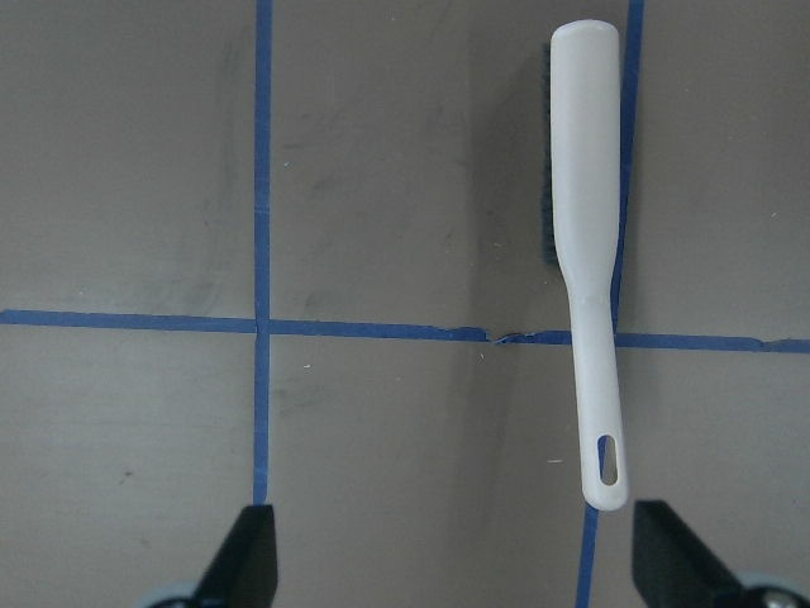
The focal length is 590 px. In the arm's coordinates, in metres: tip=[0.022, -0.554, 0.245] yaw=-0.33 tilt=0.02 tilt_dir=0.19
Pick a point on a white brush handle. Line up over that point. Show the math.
White brush handle: pixel (584, 44)
Going straight down, the gripper lands at: (420, 358)
Offset right in the image ≈ 0.091 m
Offset up in the image ≈ 0.187 m
Image right, in the arm's axes = (cos(yaw), sin(yaw)) = (cos(-0.33), sin(-0.33)) = (0.946, -0.324)
Image up, in the arm's axes = (-sin(yaw), cos(yaw)) = (0.324, 0.946)
Move = offset right × image right + offset up × image up = 0.091 × (0.946, -0.324) + 0.187 × (0.324, 0.946) = (0.147, 0.147) m
New position = tip + move = (0.022, -0.554) + (0.147, 0.147) = (0.169, -0.407) m
Distance to move = √(0.147² + 0.147²) = 0.208 m
Lined up before moving (within 0.02 m)? 0.208 ≥ 0.02, so no
